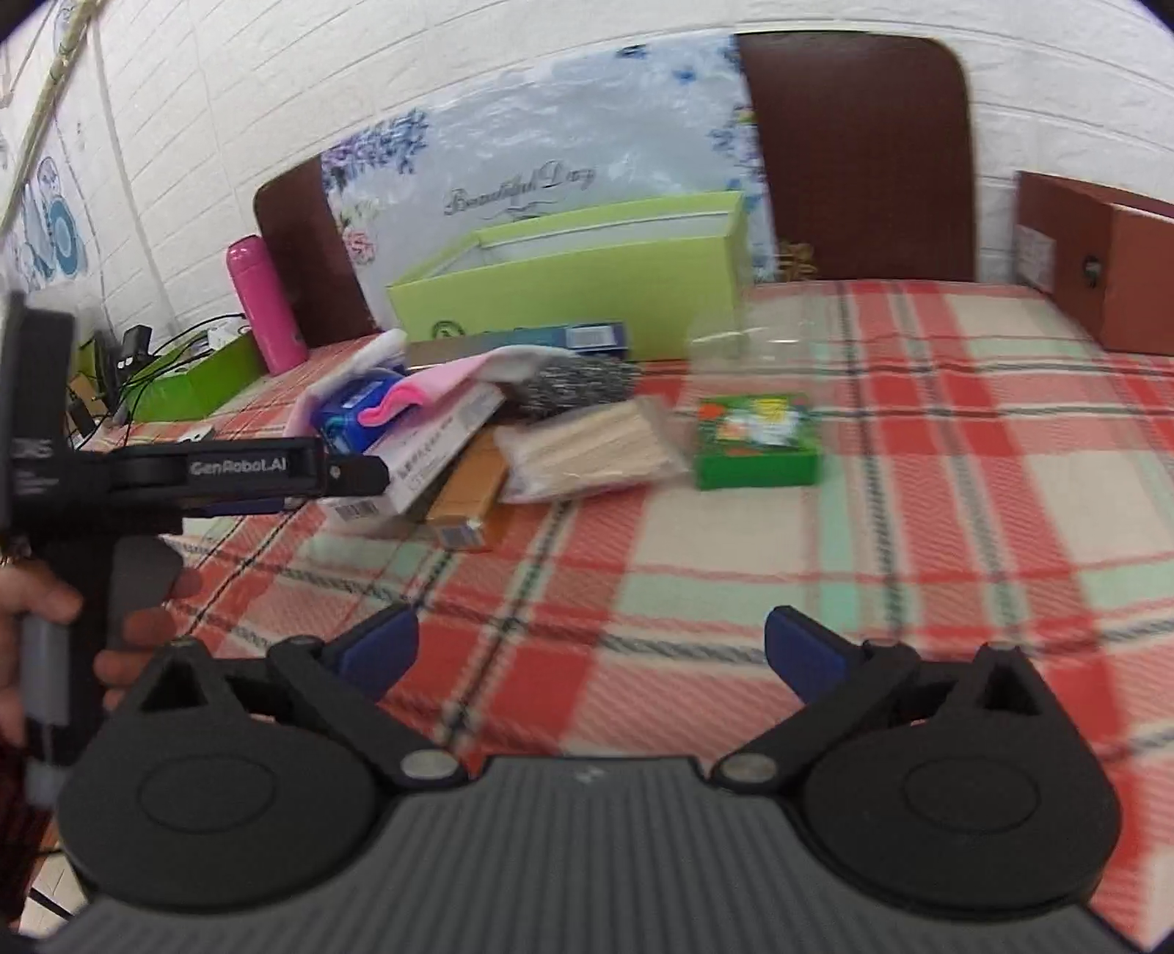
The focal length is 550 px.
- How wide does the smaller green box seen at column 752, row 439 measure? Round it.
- Around 0.06m.
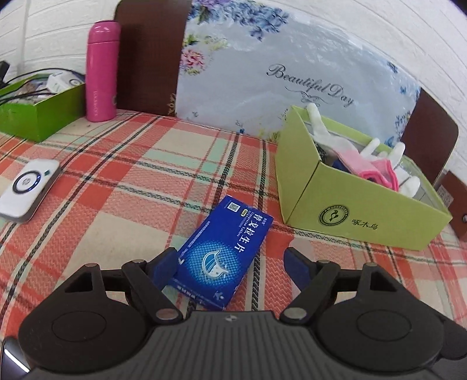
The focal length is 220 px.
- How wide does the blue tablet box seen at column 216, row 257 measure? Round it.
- Around 0.05m.
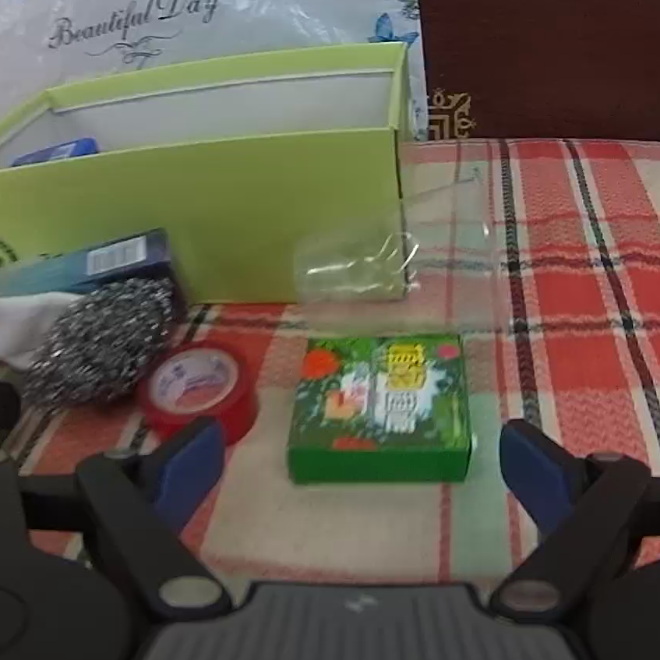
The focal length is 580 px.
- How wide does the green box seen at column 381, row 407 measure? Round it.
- Around 0.06m.
